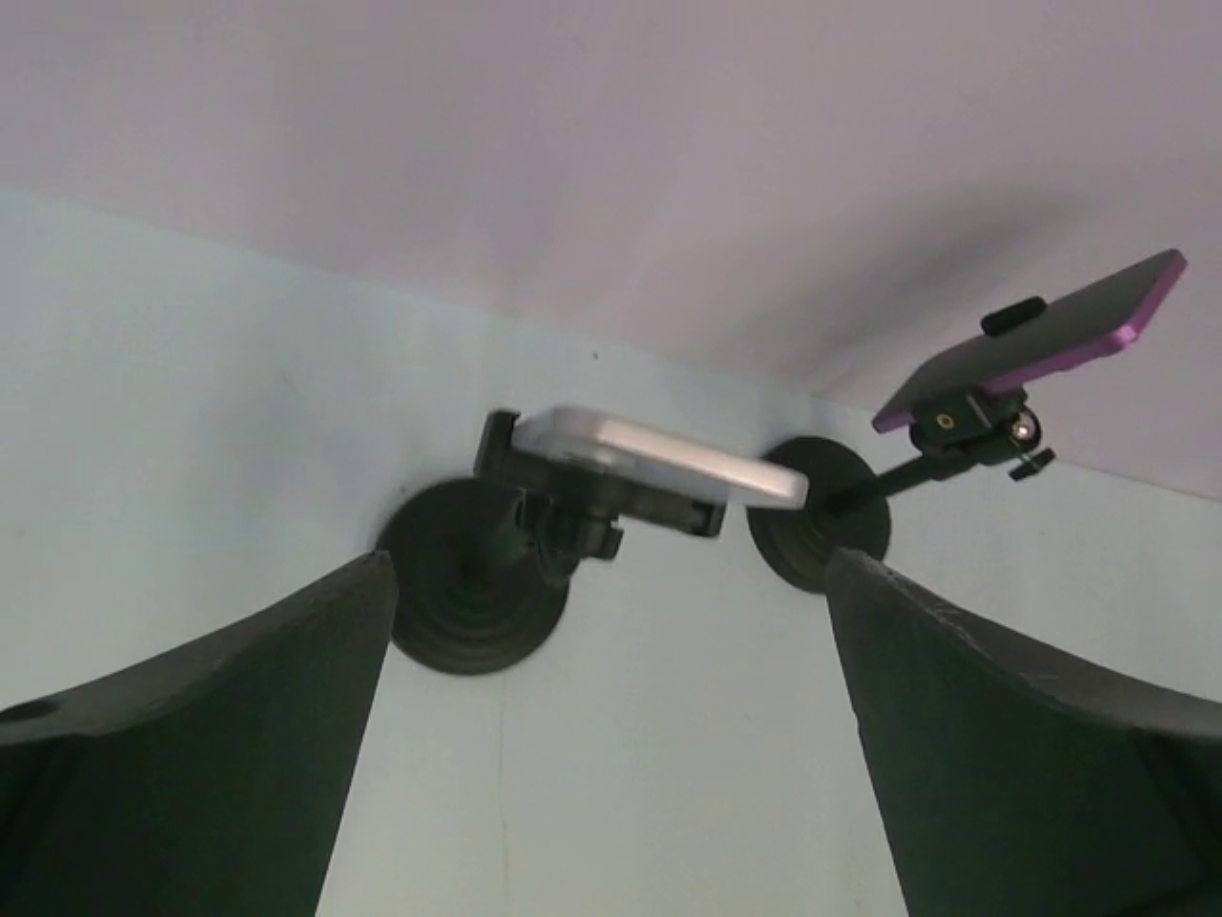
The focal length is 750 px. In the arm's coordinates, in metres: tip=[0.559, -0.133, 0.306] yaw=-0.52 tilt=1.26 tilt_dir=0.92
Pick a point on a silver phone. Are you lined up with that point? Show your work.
Silver phone: at (575, 434)
Spot straight below the gripper: (418, 671)
Gap right in the image: about 0.002 m
Gap up in the image: about 0.037 m
Image right, in the arm's axes = (cos(yaw), sin(yaw)) = (cos(-0.52), sin(-0.52)) = (0.868, -0.497)
Image up, in the arm's axes = (-sin(yaw), cos(yaw)) = (0.497, 0.868)
Move = gap right * image right + gap up * image up = 0.002 * (0.868, -0.497) + 0.037 * (0.497, 0.868) = (0.020, 0.031) m
New position = tip + move = (0.559, -0.133) + (0.020, 0.031) = (0.579, -0.102) m
Distance to move = sqrt(0.020^2 + 0.031^2) = 0.037 m
Lined up (within 0.02 m)? 0.037 >= 0.02, so no
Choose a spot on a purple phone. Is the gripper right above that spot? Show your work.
Purple phone: at (1093, 323)
Spot straight below the gripper: (418, 671)
Gap right in the image: about 0.232 m
Gap up in the image: about 0.125 m
Image right, in the arm's axes = (cos(yaw), sin(yaw)) = (cos(-0.52), sin(-0.52)) = (0.868, -0.497)
Image up, in the arm's axes = (-sin(yaw), cos(yaw)) = (0.497, 0.868)
Move = gap right * image right + gap up * image up = 0.232 * (0.868, -0.497) + 0.125 * (0.497, 0.868) = (0.264, -0.007) m
New position = tip + move = (0.559, -0.133) + (0.264, -0.007) = (0.823, -0.140) m
Distance to move = sqrt(0.264^2 + (-0.007)^2) = 0.264 m
Lined up (within 0.02 m)? 0.264 >= 0.02, so no
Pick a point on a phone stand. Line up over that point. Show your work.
Phone stand: at (965, 411)
Spot straight below the gripper: (418, 671)
Gap right in the image: about 0.212 m
Gap up in the image: about 0.104 m
Image right, in the arm's axes = (cos(yaw), sin(yaw)) = (cos(-0.52), sin(-0.52)) = (0.868, -0.497)
Image up, in the arm's axes = (-sin(yaw), cos(yaw)) = (0.497, 0.868)
Move = gap right * image right + gap up * image up = 0.212 * (0.868, -0.497) + 0.104 * (0.497, 0.868) = (0.236, -0.015) m
New position = tip + move = (0.559, -0.133) + (0.236, -0.015) = (0.795, -0.148) m
Distance to move = sqrt(0.236^2 + (-0.015)^2) = 0.236 m
Lined up before moving (within 0.02 m)? 0.236 >= 0.02, so no
